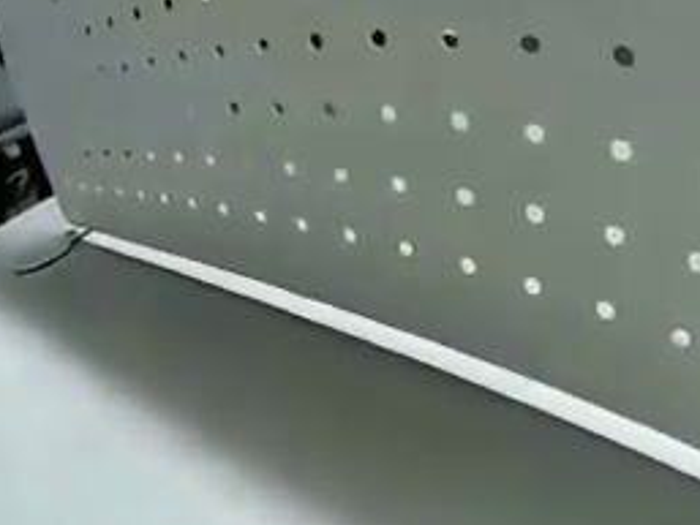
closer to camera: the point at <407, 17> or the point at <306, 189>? I'd say the point at <407, 17>.
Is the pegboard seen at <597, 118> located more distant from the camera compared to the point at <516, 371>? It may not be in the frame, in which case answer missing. Nope.
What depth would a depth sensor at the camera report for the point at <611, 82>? The point at <611, 82> sits about 5.4 inches away.
